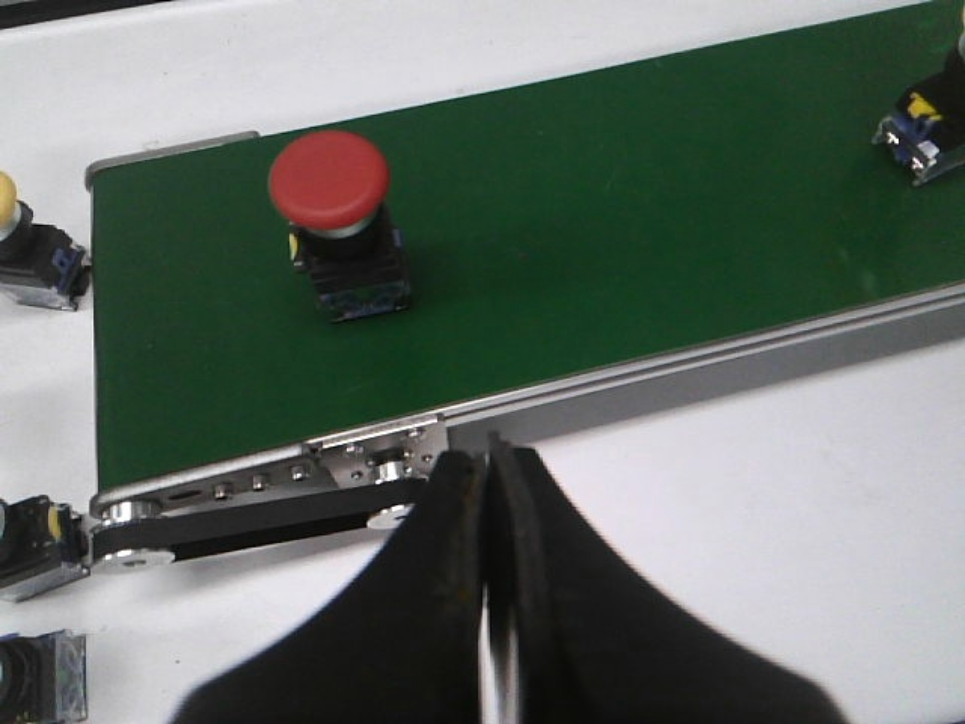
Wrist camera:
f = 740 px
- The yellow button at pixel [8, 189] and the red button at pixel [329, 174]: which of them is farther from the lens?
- The farther one is the yellow button.
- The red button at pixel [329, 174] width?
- roughly 3.7 centimeters
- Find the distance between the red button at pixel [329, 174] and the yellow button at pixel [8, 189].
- That's roughly 18.3 centimeters.
